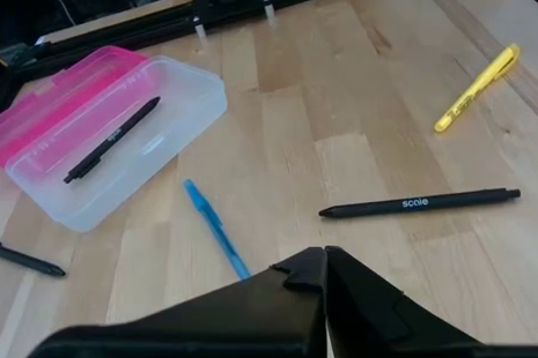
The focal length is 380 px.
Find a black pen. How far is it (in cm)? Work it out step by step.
Pixel: (113, 141)
Opposite edges: (66, 182), (159, 101)
Apparent size = sqrt((159 - 66)^2 + (182 - 101)^2) = 123 px
Real size: about 13.8 cm
Distance = focal length * real size / apparent size = 380 * 13.8 / 123 = 42.6 cm
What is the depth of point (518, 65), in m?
0.361
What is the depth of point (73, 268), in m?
0.327
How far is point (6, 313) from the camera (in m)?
0.309
